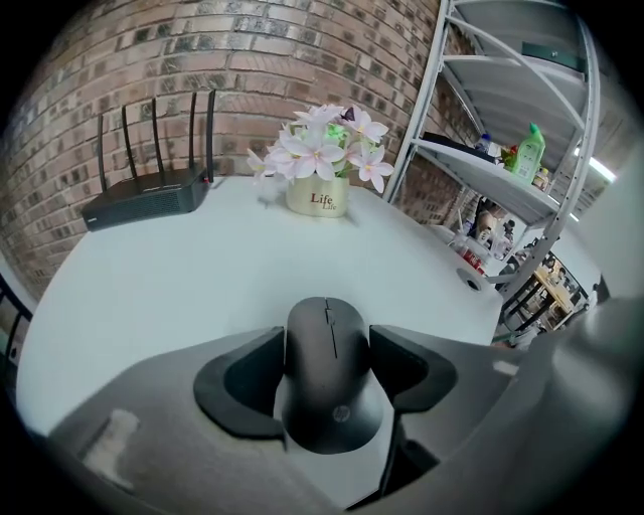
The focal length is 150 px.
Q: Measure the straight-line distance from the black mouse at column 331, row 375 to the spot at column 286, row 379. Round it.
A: Around 3 centimetres.
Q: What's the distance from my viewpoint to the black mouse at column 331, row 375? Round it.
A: Around 7 centimetres.
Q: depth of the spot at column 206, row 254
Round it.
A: Around 15 centimetres.
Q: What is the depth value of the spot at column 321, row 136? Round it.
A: Around 16 centimetres.
